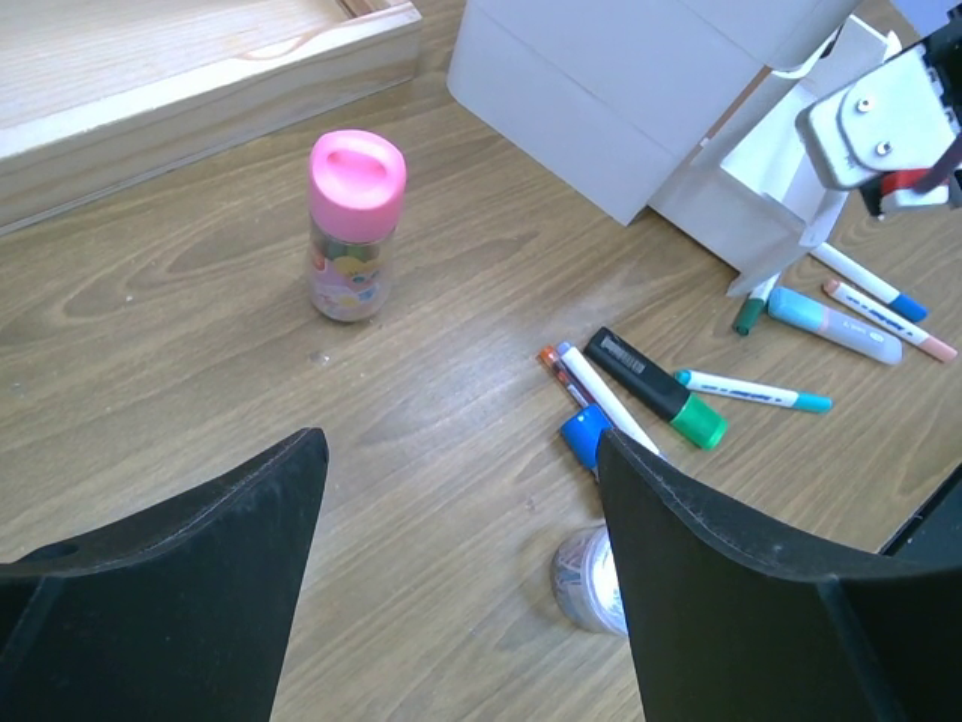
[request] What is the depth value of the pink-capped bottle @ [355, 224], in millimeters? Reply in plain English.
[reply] Relative to the camera, the pink-capped bottle @ [355, 224] sits at a depth of 260mm.
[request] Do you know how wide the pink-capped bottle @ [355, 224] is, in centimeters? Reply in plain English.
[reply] Width-wise, the pink-capped bottle @ [355, 224] comes in at 3.9cm.
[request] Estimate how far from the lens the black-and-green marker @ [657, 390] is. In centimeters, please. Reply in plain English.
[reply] In this image, the depth of the black-and-green marker @ [657, 390] is roughly 37.6cm.
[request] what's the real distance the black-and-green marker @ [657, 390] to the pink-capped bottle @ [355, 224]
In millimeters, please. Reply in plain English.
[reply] The distance separating the black-and-green marker @ [657, 390] and the pink-capped bottle @ [355, 224] is roughly 218mm.
